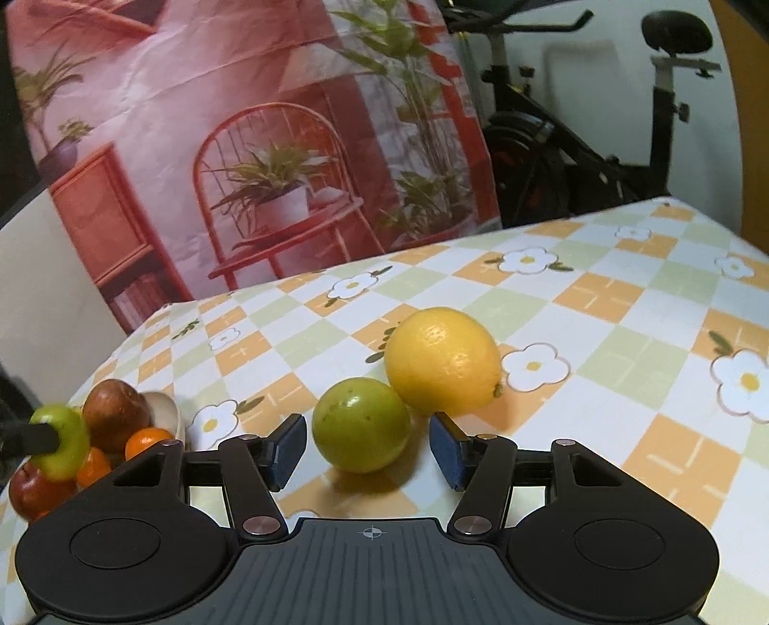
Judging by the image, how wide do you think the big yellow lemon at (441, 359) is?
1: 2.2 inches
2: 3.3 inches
1
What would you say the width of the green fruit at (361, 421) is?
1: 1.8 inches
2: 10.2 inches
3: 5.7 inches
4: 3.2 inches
1
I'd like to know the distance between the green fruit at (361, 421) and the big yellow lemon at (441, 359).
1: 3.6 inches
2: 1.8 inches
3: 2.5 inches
2
